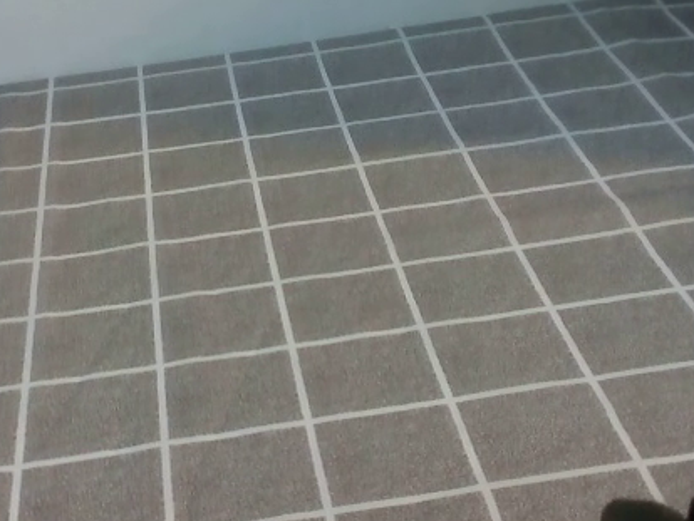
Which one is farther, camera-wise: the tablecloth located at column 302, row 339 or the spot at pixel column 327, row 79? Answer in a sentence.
Of the tablecloth located at column 302, row 339 and the spot at pixel column 327, row 79, the more distant from the viewpoint is the spot at pixel column 327, row 79.
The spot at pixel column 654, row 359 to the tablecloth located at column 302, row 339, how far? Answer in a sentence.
Between the spot at pixel column 654, row 359 and the tablecloth located at column 302, row 339, the distance is 12.9 centimetres.
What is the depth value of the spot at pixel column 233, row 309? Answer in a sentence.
The spot at pixel column 233, row 309 has a depth from the camera of 40.6 centimetres.
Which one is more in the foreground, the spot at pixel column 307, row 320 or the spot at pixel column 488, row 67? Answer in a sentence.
Looking at the spot at pixel column 307, row 320 and the spot at pixel column 488, row 67, the camera sits closer to the spot at pixel column 307, row 320.
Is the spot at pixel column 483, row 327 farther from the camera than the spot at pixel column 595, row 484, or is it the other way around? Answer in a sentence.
Depth comparison of the spot at pixel column 483, row 327 and the spot at pixel column 595, row 484: the farther is the spot at pixel column 483, row 327.
